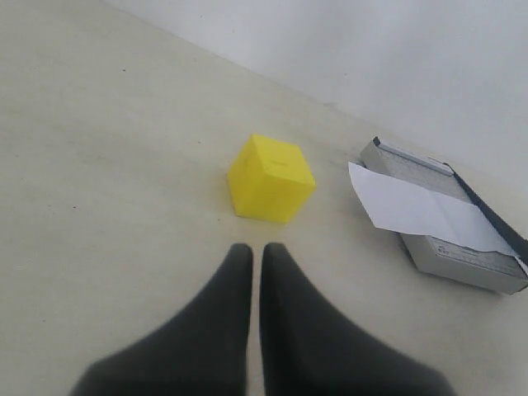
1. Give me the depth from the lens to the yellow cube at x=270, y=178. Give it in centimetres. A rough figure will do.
Close to 36cm.
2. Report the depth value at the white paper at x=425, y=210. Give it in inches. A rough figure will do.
Roughly 21in from the viewpoint.
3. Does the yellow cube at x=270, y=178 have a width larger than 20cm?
No.
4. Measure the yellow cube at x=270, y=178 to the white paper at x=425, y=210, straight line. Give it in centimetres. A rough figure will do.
About 27cm apart.
